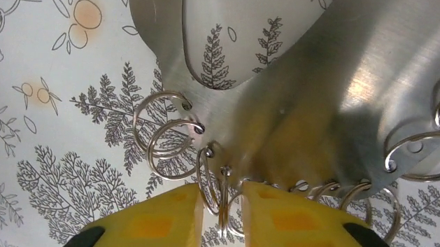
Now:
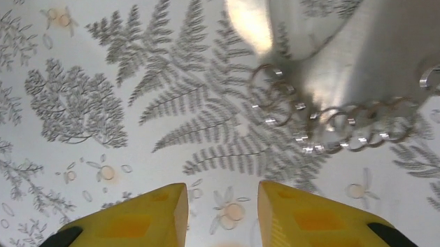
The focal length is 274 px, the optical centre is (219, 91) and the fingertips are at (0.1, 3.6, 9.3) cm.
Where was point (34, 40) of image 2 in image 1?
[14, 124]
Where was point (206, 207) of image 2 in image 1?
out of view
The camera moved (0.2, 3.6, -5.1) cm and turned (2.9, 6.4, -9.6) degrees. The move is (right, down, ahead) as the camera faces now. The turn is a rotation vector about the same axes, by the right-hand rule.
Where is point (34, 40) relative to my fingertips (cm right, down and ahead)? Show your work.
Same point in image 1: (14, 124)
Lens distortion: small
Without the rotation = (14, 124) rotated by (-2.9, -6.4, 9.6) degrees = (-44, 101)
Parallax in x = -44 - 34 = -78 px
Pixels from centre = -44 - 219 = -263 px
Depth = (focal length × move right - pixels from centre × move ahead) / parallax = (274 × 0.2 - (-263) × (-5.1)) / (-78) = (54.8 - 1341.3) / (-78) = -1286.5 / (-78) = 16.5 cm
Right of the camera ≈ -11.3 cm
Down from the camera ≈ -3.1 cm
From the fingertips = (right, down, depth) - fingertips = (-11.3, -3.1, 16.5) - (0.1, 3.6, 9.3) = (-11.4, -6.7, 7.2) cm
Is that point where the fingertips would close? no
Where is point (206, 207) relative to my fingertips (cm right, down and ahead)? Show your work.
Same point in image 1: out of view, so can't triangulate
Estimated depth ≈ 16.0 cm
Right of the camera = (x - centre x) × depth / focal length = (206 - 219) × 16.0 / 274 = -0.8 cm
Down from the camera = (y - centre y) × depth / focal length = (207 - 91) × 16.0 / 274 = 6.8 cm
From the fingertips = (right, down, depth) - fingertips = (-0.8, 6.8, 16.0) - (0.1, 3.6, 9.3) = (-0.9, 3.2, 6.7) cm
Is that point where the fingertips would close? no
